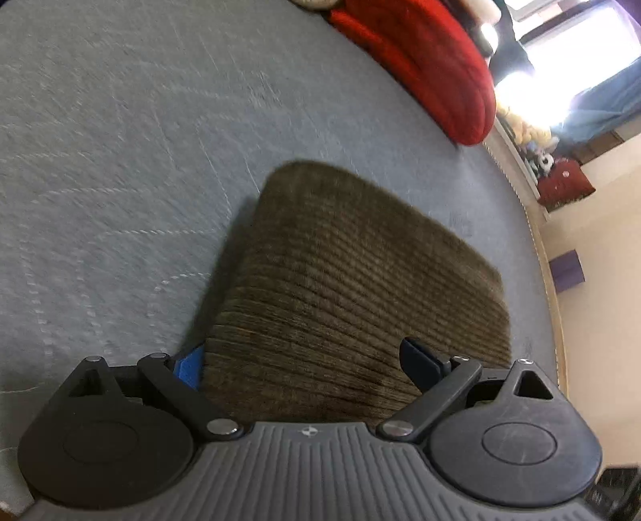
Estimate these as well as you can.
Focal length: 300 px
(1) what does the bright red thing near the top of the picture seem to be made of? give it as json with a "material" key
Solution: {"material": "fabric"}
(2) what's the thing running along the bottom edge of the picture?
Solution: it's a dark grey and black gripper with two fingers.
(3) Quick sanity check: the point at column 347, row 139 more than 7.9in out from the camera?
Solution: Yes
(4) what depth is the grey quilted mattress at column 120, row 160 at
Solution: Its depth is about 6.7in.
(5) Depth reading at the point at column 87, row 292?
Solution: Its depth is about 5.2in.
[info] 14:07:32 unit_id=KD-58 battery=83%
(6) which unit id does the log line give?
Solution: KD-58
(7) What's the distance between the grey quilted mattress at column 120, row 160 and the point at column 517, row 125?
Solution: About 75.3in apart.
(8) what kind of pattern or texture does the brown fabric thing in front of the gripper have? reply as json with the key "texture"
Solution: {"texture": "ribbed"}
